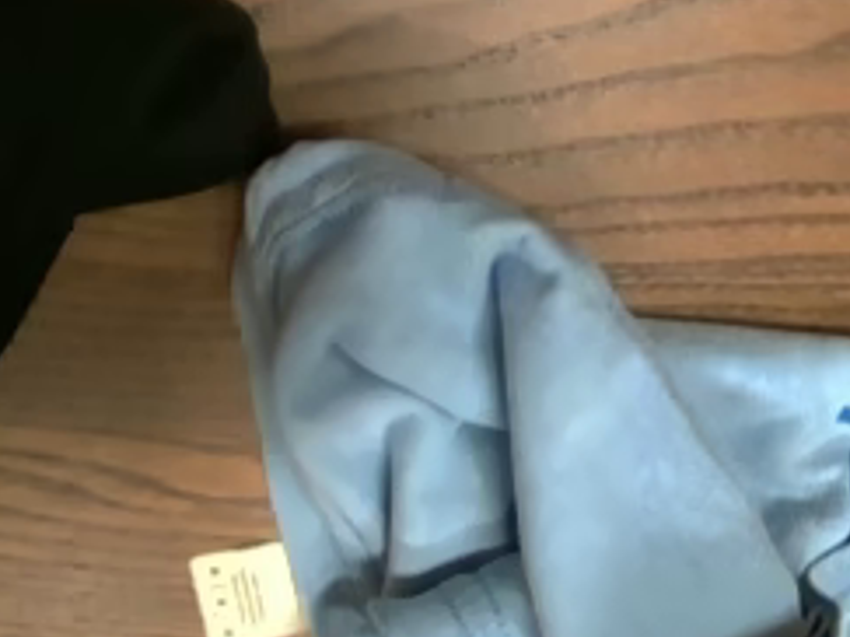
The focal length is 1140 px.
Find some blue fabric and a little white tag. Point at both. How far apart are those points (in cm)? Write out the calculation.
Blue fabric: at (676, 537), depth ≈ 22.9 cm
Little white tag: at (243, 579), depth ≈ 27.2 cm
Offset across the image ≈ 9.6 cm
Depth offset = 27.2 − 22.9 = 4.3 cm
Total distance = √(offset across the image² + depth offset²) = √(9.6² + 4.3²) = 10.5 cm
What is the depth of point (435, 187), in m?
0.215
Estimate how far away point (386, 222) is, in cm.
21.3
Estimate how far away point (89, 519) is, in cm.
26.3
